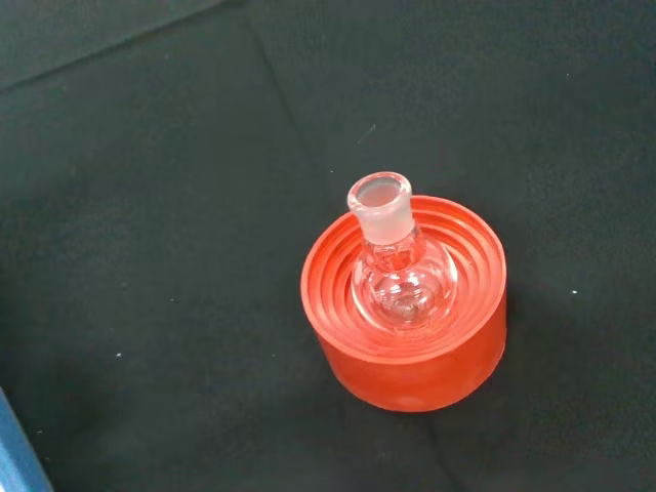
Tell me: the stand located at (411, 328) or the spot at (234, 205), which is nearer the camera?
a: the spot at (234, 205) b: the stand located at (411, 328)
b
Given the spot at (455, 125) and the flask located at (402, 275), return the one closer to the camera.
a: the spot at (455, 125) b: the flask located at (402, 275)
b
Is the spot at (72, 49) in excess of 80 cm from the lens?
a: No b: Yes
a
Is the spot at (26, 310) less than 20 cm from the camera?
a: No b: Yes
a
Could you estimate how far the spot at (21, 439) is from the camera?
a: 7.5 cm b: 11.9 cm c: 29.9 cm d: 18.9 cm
c
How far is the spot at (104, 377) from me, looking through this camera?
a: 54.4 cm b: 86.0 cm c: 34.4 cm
c
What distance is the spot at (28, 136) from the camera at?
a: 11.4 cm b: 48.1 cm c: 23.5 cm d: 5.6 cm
b
